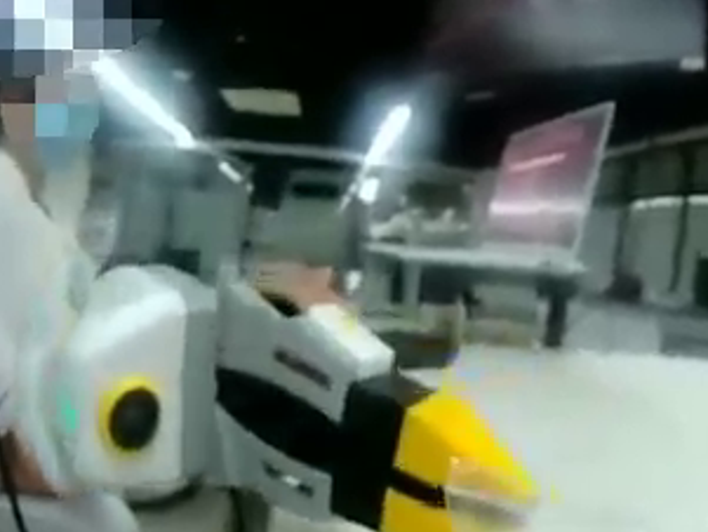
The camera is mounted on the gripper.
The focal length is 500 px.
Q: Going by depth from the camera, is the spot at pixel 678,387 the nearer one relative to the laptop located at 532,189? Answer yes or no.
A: yes
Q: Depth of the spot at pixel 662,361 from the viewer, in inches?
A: Maybe 27.7in.
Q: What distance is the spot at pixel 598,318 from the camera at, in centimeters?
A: 231.2cm.
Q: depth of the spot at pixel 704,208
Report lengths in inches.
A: It's roughly 133.0in from the lens.
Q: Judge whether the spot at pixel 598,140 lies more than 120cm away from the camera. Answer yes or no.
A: no
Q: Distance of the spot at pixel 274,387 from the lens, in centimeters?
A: 18.1cm or so.
